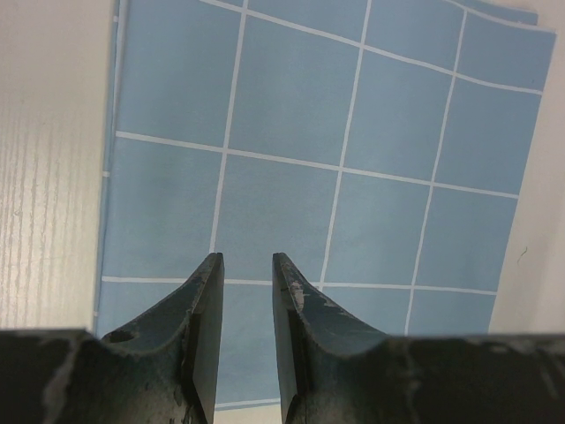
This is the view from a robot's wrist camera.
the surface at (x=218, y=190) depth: 233 millimetres.
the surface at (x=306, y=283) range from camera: 110 millimetres.
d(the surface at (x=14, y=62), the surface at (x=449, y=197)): 300 millimetres.
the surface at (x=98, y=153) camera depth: 202 millimetres.
